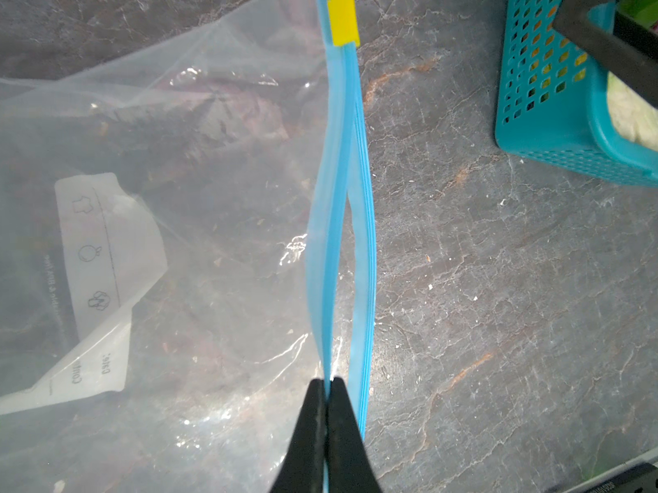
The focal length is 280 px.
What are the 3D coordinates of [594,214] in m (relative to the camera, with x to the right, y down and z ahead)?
(0.304, -0.034, 0.322)

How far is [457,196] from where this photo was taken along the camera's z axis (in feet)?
0.87

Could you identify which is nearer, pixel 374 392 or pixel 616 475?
pixel 374 392

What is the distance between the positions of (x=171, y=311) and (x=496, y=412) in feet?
1.04

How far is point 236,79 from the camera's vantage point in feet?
0.67

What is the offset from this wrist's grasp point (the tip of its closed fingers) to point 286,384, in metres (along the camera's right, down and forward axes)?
(-0.031, 0.055, 0.127)

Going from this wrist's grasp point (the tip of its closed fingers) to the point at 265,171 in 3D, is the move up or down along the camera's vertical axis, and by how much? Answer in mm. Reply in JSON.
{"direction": "up", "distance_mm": 103}

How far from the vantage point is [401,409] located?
254 millimetres

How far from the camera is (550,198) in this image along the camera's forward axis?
0.30 meters

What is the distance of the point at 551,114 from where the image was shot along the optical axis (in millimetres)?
214

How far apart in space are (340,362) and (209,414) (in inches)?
4.17

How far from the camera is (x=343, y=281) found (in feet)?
0.76

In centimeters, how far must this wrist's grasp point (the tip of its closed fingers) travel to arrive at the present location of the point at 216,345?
13.9

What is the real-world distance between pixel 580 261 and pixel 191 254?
1.319ft

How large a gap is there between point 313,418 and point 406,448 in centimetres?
23.5

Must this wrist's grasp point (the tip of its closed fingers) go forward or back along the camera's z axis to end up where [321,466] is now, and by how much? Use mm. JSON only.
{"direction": "back", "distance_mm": 32}

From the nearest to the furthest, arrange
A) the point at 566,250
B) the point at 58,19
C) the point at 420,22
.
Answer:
the point at 58,19
the point at 420,22
the point at 566,250

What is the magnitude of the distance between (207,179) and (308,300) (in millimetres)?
116

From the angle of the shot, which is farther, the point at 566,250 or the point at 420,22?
the point at 566,250

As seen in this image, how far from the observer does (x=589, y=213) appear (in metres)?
0.32

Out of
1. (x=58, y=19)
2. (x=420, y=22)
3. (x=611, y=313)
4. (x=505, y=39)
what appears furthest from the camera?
(x=611, y=313)

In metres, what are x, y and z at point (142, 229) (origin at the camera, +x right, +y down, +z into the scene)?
(-0.130, -0.011, 0.189)

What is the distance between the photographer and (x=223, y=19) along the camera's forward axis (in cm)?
19.9

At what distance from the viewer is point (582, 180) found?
31.4 centimetres

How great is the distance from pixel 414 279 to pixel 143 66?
262 mm

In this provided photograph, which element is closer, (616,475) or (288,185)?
(288,185)

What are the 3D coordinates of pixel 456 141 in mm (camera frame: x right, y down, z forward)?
(121, -94, 263)
